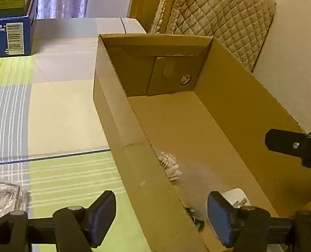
Would you say the open cardboard box at column 244, row 118 or the spot at column 37, row 197 is farther from the camera? The open cardboard box at column 244, row 118 is the more distant one.
Would you say the spot at column 136, row 80 or the spot at column 108, row 176 is farther from the camera? The spot at column 136, row 80 is the more distant one.
Would you say the spot at column 143, row 72 or the spot at column 222, row 31 is farther from the camera? The spot at column 222, row 31 is the more distant one.
Would you say the spot at column 116, row 245 or the spot at column 101, row 110 is farther from the camera? The spot at column 101, row 110 is the more distant one.
Estimate how far the spot at column 136, row 80 lies from the open cardboard box at column 244, row 118 in the physical scene. Use m. My estimate is 0.195 meters.
Using depth, how far is the spot at column 37, row 197 from the spot at column 101, row 110 in m? approx 0.165 meters
